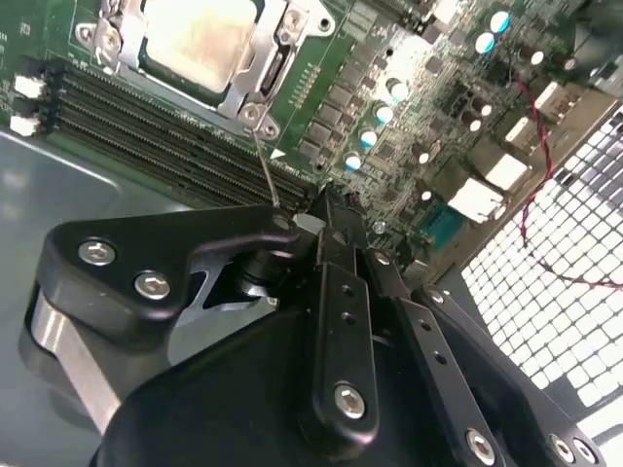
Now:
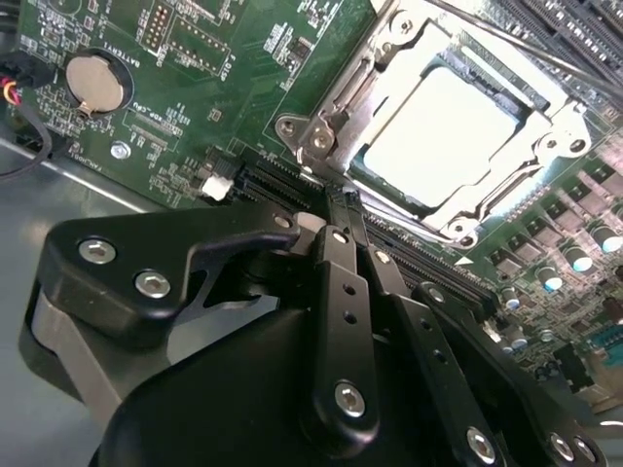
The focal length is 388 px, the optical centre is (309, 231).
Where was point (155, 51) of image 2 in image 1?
out of view
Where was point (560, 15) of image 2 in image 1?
out of view
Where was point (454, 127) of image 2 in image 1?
[207, 13]
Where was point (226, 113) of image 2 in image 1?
[33, 26]
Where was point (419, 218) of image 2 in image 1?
[214, 108]
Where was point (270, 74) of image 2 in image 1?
out of view
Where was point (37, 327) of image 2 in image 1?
on the gripper
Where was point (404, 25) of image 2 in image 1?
out of view
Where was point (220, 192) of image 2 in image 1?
[31, 90]
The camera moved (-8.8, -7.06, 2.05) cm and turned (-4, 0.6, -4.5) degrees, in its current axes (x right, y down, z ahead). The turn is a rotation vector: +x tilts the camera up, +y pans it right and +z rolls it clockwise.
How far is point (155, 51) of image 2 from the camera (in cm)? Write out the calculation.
Match in image 1: out of view, so can't triangulate
Depth ≈ 13.3 cm
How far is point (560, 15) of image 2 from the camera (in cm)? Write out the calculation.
Match in image 1: out of view, so can't triangulate
Depth ≈ 11.8 cm
